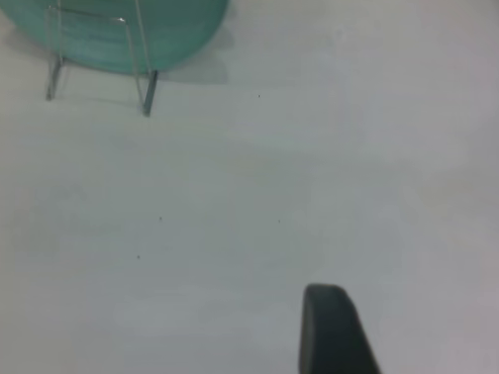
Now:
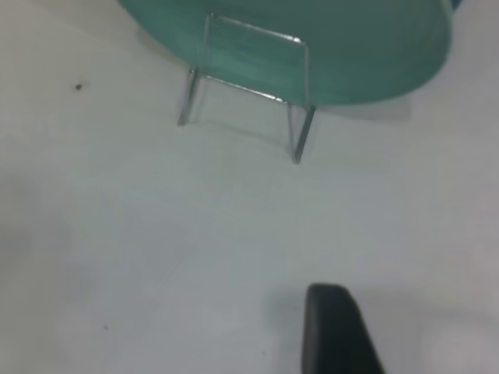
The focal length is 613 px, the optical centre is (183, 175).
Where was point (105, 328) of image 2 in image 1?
out of view
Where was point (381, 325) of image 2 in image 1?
[231, 221]
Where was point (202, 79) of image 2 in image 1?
[64, 67]
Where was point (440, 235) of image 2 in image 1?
[266, 151]
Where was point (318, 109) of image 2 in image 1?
[160, 77]
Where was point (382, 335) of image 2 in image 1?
[233, 227]
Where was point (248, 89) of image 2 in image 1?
[102, 70]
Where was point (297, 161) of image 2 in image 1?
[147, 115]
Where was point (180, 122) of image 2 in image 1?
[47, 98]
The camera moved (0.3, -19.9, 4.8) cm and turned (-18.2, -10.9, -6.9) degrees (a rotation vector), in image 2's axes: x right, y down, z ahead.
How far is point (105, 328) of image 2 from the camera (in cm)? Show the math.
Match in image 1: out of view, so can't triangulate
Depth ≈ 41.2 cm
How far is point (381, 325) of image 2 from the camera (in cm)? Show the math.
Match in image 1: (231, 221)
Lens distortion: small
Without the rotation = (231, 221) rotated by (18.2, 10.9, 6.9) degrees = (361, 35)
Disparity in y = 35 - 325 = -290 px
Pixels from centre = 35 - 175 = -140 px
Depth = (focal length × move down - pixels from centre × move ahead) / disparity = (613 × (-19.9) - (-140) × 4.8) / (-290) = (-12198.7 - (-672)) / (-290) = -11526.7 / (-290) = 39.7 cm
